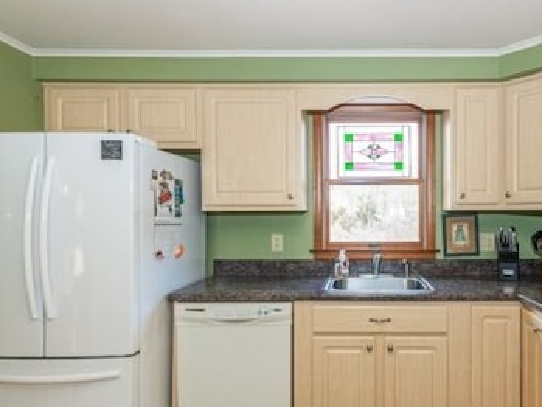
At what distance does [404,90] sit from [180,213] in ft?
4.97

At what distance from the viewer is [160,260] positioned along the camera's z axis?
2.35m

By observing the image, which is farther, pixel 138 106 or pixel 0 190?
pixel 138 106

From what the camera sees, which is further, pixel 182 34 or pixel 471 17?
pixel 182 34

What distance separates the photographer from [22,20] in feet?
8.07

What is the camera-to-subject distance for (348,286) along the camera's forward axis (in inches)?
104

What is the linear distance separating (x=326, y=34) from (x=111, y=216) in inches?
56.3

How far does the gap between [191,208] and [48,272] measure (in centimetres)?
84

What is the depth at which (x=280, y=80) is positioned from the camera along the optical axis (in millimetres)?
2608

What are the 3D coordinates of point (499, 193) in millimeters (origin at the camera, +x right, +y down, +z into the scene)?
(1377, -63, 2317)

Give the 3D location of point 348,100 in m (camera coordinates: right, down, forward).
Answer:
(0.49, -0.64, 2.56)

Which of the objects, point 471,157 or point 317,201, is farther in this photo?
point 317,201

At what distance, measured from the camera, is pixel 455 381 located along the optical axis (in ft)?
6.70

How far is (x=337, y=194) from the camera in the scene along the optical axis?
9.37 ft

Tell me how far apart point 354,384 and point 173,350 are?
100 centimetres

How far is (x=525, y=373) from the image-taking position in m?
1.89

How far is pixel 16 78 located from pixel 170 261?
54.3 inches

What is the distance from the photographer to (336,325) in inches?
86.8

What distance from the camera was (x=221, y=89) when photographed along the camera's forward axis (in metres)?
2.69

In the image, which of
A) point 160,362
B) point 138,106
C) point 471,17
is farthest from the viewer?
point 138,106

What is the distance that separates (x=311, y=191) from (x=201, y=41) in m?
1.12

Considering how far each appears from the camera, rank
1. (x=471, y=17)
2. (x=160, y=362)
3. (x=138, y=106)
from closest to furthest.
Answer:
(x=471, y=17)
(x=160, y=362)
(x=138, y=106)

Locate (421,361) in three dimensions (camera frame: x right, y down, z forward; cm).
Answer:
(80, 83, 209)
